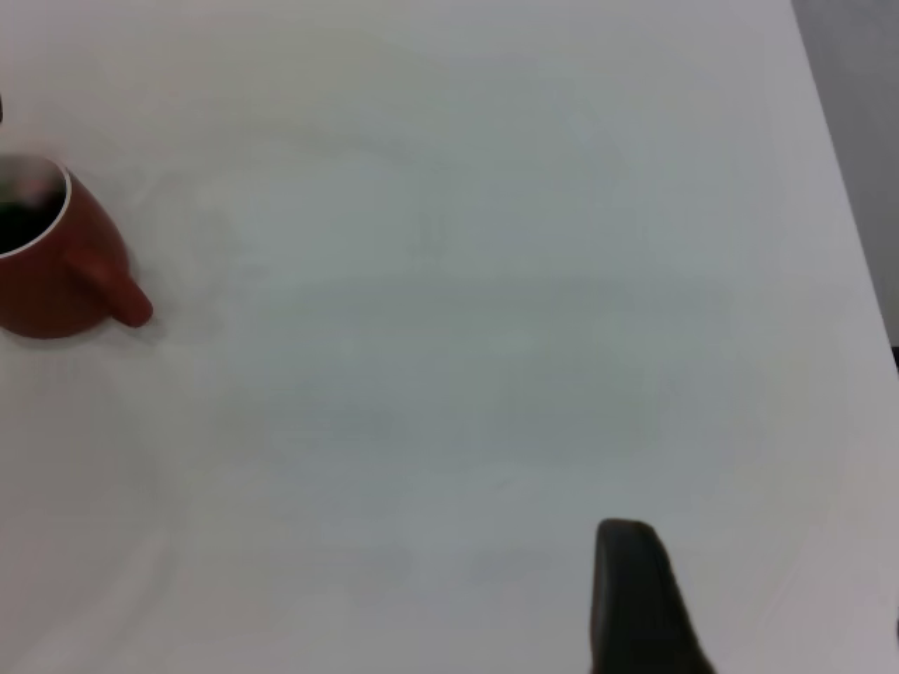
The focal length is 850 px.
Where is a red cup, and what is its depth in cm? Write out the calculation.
Location: (56, 281)
Endpoints: (76, 179), (76, 334)
Size in the image = 334 - 179 = 155 px
Physical size ~ 9.8 cm
Distance = focal length * physical size / size in the image = 850 * 9.8 / 155 = 53.7 cm
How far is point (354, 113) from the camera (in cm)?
63.4
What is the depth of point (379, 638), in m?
0.452
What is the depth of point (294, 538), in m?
0.478
